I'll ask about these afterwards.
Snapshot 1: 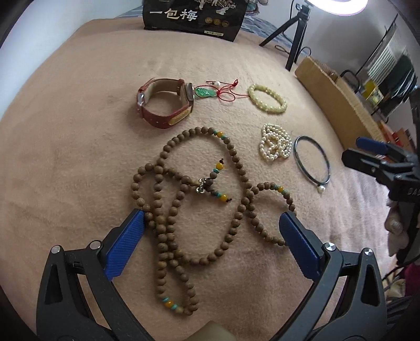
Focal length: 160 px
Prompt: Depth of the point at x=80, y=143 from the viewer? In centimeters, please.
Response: About 11.4 centimetres

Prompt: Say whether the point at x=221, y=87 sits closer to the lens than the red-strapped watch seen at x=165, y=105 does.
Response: No

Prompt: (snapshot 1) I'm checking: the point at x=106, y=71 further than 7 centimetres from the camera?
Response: Yes

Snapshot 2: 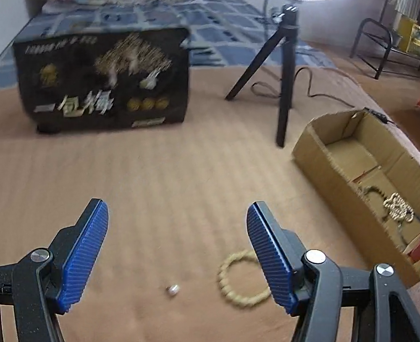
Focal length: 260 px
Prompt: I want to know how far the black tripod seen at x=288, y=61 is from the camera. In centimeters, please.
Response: About 33.5 centimetres

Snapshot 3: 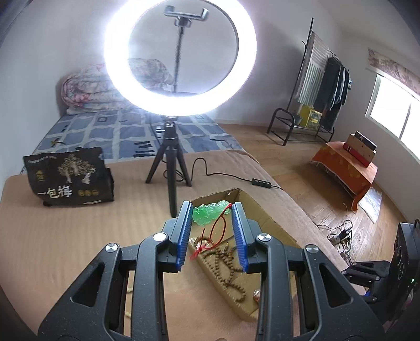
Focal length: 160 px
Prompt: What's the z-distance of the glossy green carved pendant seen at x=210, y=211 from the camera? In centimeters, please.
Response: About 14.1 centimetres

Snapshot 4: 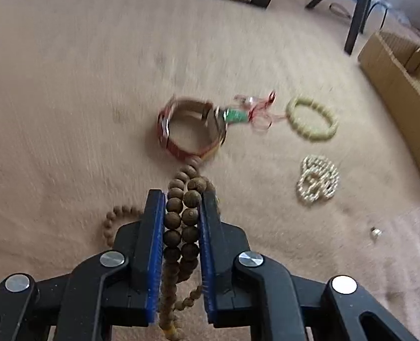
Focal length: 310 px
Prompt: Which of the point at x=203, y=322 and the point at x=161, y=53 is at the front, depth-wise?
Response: The point at x=203, y=322

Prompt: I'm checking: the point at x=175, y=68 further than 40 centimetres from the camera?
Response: No

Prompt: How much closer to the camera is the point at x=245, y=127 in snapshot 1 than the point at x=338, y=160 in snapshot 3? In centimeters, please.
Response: 104.1 centimetres

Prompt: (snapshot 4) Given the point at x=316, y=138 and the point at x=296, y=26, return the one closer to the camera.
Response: The point at x=316, y=138

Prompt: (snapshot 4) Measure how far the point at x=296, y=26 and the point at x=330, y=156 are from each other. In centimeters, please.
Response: About 25.4 centimetres

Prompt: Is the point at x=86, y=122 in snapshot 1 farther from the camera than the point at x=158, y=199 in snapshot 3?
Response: No

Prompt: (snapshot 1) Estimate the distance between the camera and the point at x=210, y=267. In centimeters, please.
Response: About 10.1 centimetres

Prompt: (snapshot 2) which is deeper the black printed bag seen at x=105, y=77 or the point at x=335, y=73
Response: The point at x=335, y=73

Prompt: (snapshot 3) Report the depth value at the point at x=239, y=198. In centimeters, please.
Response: About 38.7 centimetres

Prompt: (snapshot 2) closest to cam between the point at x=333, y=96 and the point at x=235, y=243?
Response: The point at x=235, y=243

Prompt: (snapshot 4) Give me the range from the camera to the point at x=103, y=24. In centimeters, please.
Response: About 32.0 centimetres

